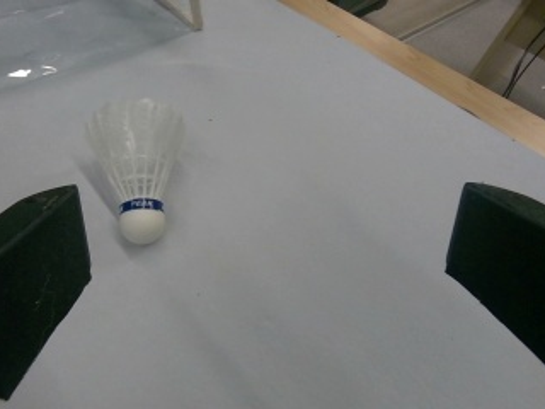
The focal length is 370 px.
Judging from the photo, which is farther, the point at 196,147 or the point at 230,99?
the point at 230,99

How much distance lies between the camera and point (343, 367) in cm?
20.0

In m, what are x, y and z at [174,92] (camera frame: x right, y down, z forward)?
(-0.083, -0.095, 0.307)

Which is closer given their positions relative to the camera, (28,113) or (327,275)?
(327,275)

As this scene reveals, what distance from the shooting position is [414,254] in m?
0.253

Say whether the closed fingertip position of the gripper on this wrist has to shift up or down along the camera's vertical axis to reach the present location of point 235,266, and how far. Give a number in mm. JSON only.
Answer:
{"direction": "down", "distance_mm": 29}

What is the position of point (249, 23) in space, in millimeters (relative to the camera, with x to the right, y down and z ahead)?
(-26, -196, 398)

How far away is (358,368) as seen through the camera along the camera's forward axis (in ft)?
0.658

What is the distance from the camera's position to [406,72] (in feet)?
1.395

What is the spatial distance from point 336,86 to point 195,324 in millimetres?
257

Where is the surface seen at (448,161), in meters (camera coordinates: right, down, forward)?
(0.144, -0.036, 0.316)

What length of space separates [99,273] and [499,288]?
19.0cm

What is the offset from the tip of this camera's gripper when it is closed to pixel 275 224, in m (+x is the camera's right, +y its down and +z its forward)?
(0.002, 0.004, 0.133)

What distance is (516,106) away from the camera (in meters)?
0.417

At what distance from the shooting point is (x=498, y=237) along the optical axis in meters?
0.081

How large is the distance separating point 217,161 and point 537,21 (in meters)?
1.374

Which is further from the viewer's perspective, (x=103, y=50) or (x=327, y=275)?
(x=103, y=50)

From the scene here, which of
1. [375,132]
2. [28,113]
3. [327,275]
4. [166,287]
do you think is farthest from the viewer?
[375,132]

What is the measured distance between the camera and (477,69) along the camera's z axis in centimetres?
143.8

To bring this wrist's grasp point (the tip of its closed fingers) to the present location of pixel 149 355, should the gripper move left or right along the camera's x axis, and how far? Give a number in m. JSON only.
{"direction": "left", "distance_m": 0.062}

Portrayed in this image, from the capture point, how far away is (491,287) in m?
0.084

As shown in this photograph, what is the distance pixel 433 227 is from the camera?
0.888 feet

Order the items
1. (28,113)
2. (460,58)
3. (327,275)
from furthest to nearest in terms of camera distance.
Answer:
(460,58), (28,113), (327,275)

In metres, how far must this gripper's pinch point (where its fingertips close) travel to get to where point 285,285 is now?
0.116

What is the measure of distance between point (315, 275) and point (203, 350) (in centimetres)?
8.1

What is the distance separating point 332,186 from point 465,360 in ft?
0.438

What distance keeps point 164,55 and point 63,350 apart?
0.267 metres
